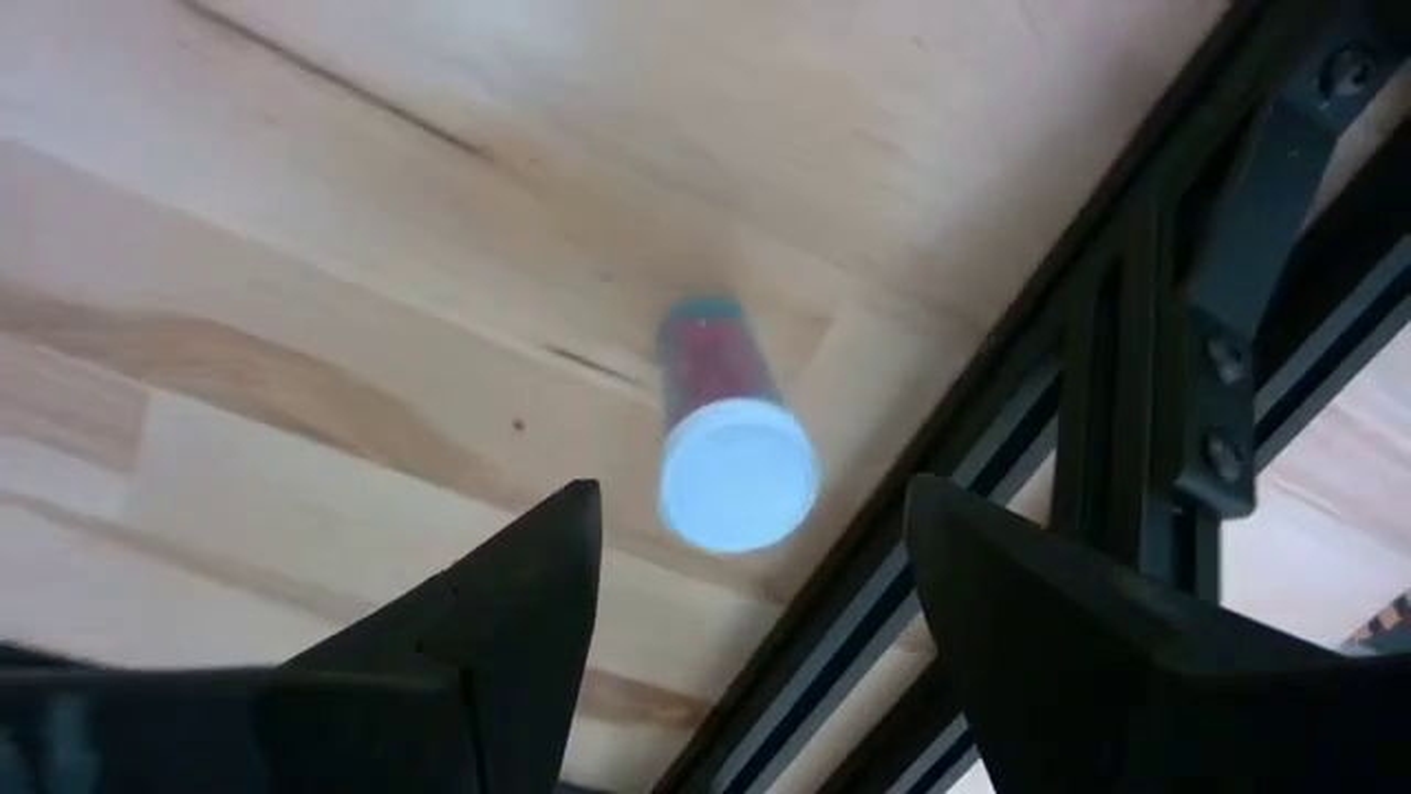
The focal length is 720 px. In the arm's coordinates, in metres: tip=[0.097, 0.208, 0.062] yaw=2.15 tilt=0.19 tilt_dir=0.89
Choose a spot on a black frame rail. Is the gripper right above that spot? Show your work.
Black frame rail: at (1103, 417)
Where the gripper would land: (759, 468)
Offset right in the image ≈ 0.063 m
Offset up in the image ≈ 0.003 m
Image right, in the arm's axes = (cos(yaw), sin(yaw)) = (cos(2.15), sin(2.15)) = (-0.547, 0.837)
Image up, in the arm's axes = (-sin(yaw), cos(yaw)) = (-0.837, -0.547)
Move = offset right × image right + offset up × image up = 0.063 × (-0.547, 0.837) + 0.003 × (-0.837, -0.547) = (-0.037, 0.051) m
Goal = tip + move = (0.097, 0.208) + (-0.037, 0.051) = (0.060, 0.259) m
Length of the move = √((-0.037)² + 0.051²) = 0.063 m
Lined up (within 0.02 m)? 0.063 ≥ 0.02, so no
